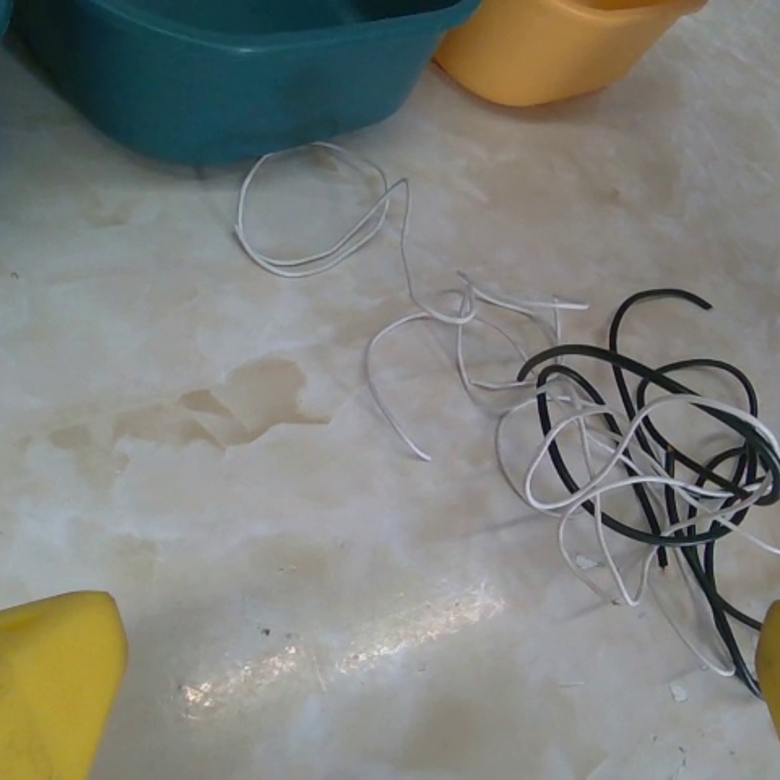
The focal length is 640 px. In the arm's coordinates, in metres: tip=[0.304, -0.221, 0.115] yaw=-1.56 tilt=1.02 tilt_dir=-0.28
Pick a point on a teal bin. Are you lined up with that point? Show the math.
Teal bin: pixel (195, 82)
Going straight down, the gripper lands at: (282, 680)
Gap right in the picture ~ -0.057 m
Gap up in the picture ~ 0.152 m
Picture right, in the arm's axes = (cos(yaw), sin(yaw)) = (cos(-1.56), sin(-1.56)) = (0.011, -1.000)
Picture up, in the arm's axes = (-sin(yaw), cos(yaw)) = (1.000, 0.011)
Move = gap right * picture right + gap up * picture up = -0.057 * (0.011, -1.000) + 0.152 * (1.000, 0.011) = (0.151, 0.059) m
New position = tip + move = (0.304, -0.221) + (0.151, 0.059) = (0.455, -0.162) m
Distance to move = sqrt(0.151**2 + 0.059**2) = 0.162 m
Lined up (within 0.02 m)? 0.162 >= 0.02, so no
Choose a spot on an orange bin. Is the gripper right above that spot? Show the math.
Orange bin: pixel (524, 52)
Going straight down, the gripper lands at: (282, 680)
Gap right in the picture ~ 0.064 m
Gap up in the picture ~ 0.251 m
Picture right, in the arm's axes = (cos(yaw), sin(yaw)) = (cos(-1.56), sin(-1.56)) = (0.011, -1.000)
Picture up, in the arm's axes = (-sin(yaw), cos(yaw)) = (1.000, 0.011)
Move = gap right * picture right + gap up * picture up = 0.064 * (0.011, -1.000) + 0.251 * (1.000, 0.011) = (0.252, -0.061) m
New position = tip + move = (0.304, -0.221) + (0.252, -0.061) = (0.556, -0.282) m
Distance to move = sqrt(0.252**2 + (-0.061)**2) = 0.259 m
Lined up (within 0.02 m)? 0.259 >= 0.02, so no
